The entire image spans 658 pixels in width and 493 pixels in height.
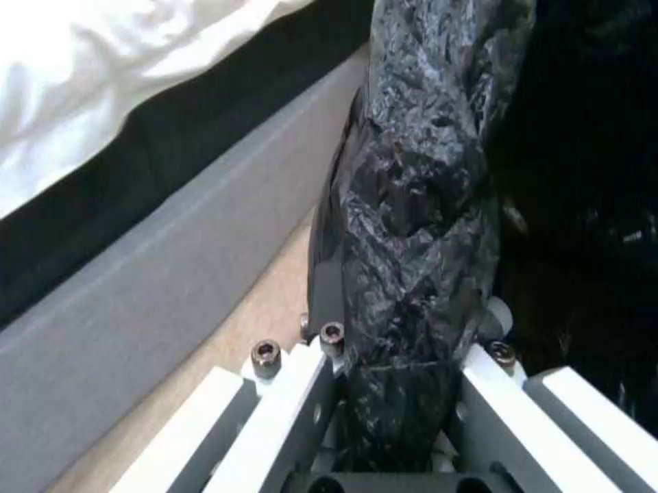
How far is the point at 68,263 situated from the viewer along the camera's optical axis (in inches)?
14.98

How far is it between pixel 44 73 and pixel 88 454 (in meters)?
0.374

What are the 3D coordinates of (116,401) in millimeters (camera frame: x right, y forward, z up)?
(-297, 460, -159)

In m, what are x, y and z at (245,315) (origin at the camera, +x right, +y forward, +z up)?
(-0.148, 0.574, -0.085)

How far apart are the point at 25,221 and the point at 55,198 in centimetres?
3.0

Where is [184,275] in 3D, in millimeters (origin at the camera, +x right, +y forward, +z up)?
(-214, 486, -29)

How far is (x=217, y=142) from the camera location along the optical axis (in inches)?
19.94

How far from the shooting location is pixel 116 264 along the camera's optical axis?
0.410 metres

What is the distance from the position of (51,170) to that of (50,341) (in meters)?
0.156

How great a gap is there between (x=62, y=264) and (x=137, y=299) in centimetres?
8.8

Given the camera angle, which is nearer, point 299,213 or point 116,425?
point 116,425

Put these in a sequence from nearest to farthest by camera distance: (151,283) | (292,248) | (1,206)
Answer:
1. (1,206)
2. (151,283)
3. (292,248)

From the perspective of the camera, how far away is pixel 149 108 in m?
0.403

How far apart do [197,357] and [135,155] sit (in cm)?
25.0

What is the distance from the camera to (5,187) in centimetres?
29.3

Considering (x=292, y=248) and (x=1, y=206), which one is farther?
(x=292, y=248)

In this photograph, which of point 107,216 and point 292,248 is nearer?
point 107,216

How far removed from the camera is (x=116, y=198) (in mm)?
403

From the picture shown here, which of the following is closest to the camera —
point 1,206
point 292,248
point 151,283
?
point 1,206

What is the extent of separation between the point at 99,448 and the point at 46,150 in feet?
1.036

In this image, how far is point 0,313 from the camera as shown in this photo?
0.342m

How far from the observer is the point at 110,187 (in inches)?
15.52

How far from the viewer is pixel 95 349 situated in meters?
0.417
